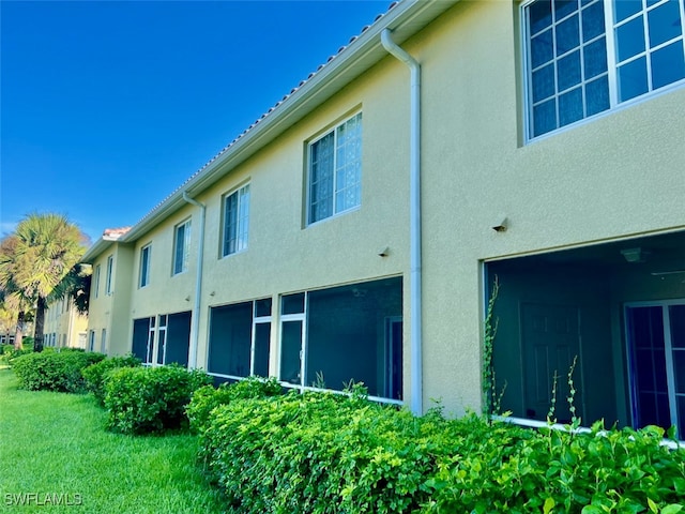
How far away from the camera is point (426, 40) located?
21.8ft

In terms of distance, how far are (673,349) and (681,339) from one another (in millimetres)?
165

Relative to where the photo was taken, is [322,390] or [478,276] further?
[322,390]

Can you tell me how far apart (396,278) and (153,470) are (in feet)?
14.6

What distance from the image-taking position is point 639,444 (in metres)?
2.86

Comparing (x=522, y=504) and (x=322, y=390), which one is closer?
(x=522, y=504)

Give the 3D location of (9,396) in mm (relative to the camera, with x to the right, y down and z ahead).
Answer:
(-11057, 4632, 16562)

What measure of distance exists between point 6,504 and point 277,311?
5084mm

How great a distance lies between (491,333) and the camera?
542 cm

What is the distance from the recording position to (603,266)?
6.36 m

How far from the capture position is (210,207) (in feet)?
45.3

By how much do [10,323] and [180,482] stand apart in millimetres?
47506

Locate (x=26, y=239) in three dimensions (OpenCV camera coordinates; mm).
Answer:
(-17138, -957, 27062)

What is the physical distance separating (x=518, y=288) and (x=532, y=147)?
172 cm

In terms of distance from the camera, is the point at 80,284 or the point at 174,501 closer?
the point at 174,501

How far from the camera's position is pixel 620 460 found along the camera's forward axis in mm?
2789

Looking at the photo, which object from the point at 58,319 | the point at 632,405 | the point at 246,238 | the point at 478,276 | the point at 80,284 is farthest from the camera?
the point at 58,319

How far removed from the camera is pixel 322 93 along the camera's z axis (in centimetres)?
854

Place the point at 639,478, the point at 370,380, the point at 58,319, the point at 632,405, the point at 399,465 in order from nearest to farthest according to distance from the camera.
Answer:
the point at 639,478
the point at 399,465
the point at 632,405
the point at 370,380
the point at 58,319

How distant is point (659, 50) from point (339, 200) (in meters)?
5.09

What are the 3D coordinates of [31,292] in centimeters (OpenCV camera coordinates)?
(-1630, 188, 2619)

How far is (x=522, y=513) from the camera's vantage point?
2.60m

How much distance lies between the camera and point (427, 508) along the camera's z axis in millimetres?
3002
